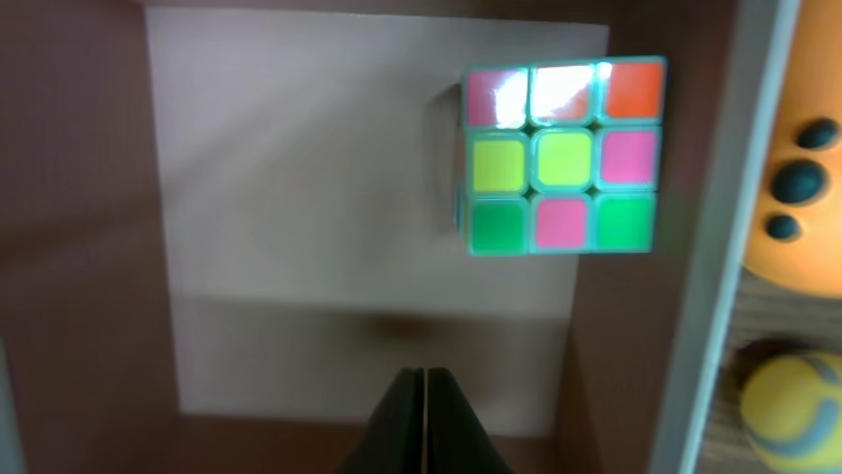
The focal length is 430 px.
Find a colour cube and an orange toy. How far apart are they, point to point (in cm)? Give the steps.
Colour cube: pixel (557, 166), depth ≈ 12.5 cm
Orange toy: pixel (793, 254), depth ≈ 13.5 cm
Gap in the image plane ≈ 8.3 cm
Depth gap = 13.5 − 12.5 = 1.0 cm
Straight-line distance = √(gap in the image plane² + depth gap²) = √(8.3² + 1.0²) = 8.4 cm
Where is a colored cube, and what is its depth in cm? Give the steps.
Location: (624, 210)
Edge pixels: (624, 252), (626, 194)
Size in the image = √((626 − 624)² + (252 − 194)²) = 58 px
Real size ≈ 1.8 cm
Depth = focal length × real size ÷ size in the image = 430 × 1.8 ÷ 58 = 13.3 cm
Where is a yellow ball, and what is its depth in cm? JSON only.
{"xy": [791, 403], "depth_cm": 16.4}
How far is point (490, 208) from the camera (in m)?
0.129
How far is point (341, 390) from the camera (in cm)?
20.9
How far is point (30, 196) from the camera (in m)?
0.125
